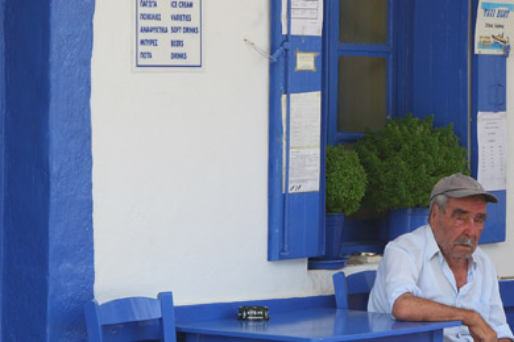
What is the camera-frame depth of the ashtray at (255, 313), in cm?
562.9
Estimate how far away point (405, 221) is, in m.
6.64
